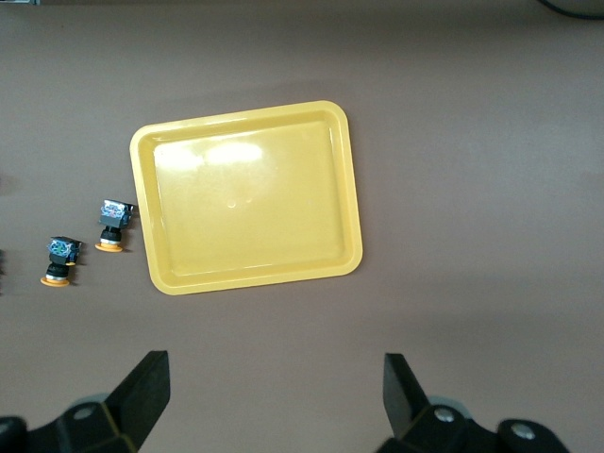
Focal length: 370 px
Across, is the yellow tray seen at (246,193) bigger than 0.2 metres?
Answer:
yes
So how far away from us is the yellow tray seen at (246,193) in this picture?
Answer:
~0.584 metres
